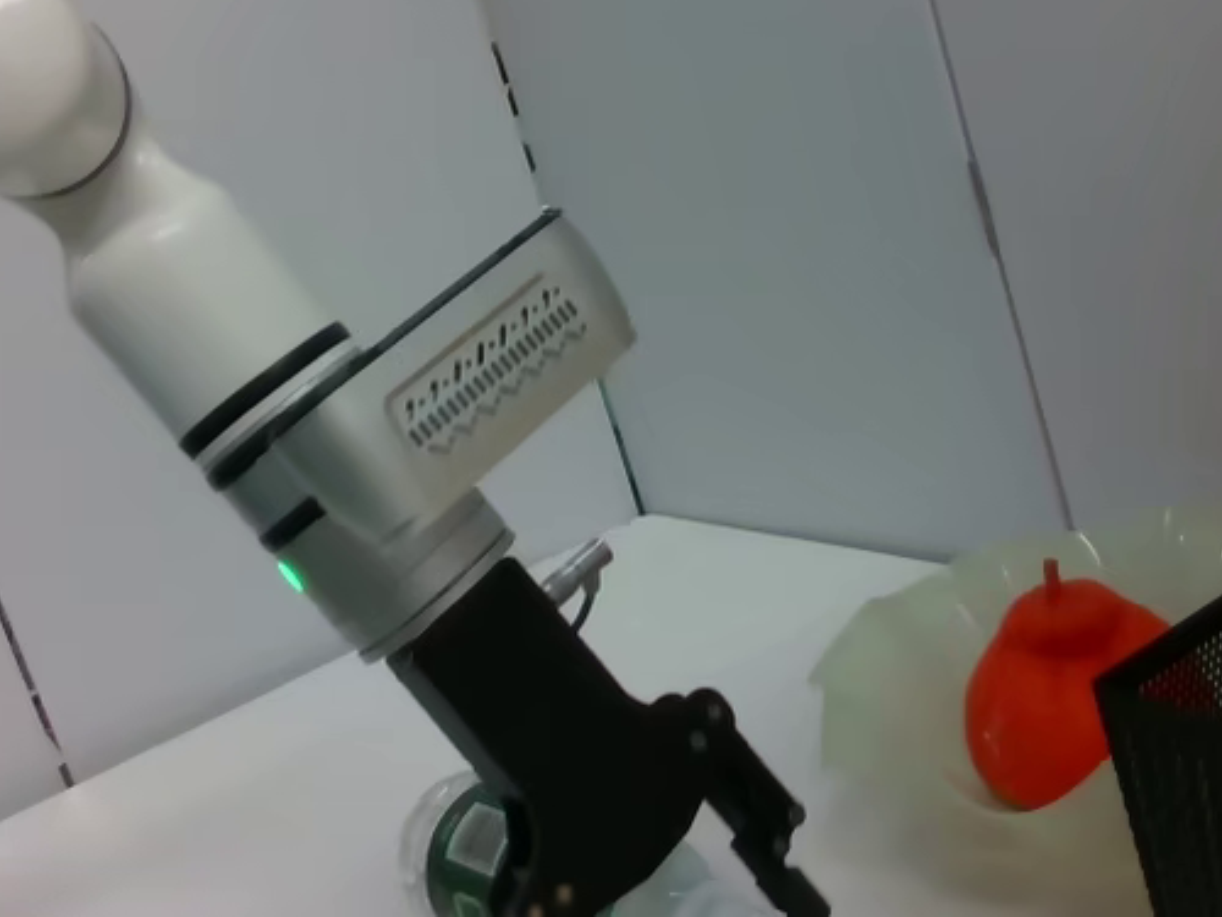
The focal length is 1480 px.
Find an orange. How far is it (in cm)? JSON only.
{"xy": [1049, 695], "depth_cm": 52.0}
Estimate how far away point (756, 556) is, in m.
0.891
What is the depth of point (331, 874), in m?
0.652
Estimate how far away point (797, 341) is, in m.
0.831
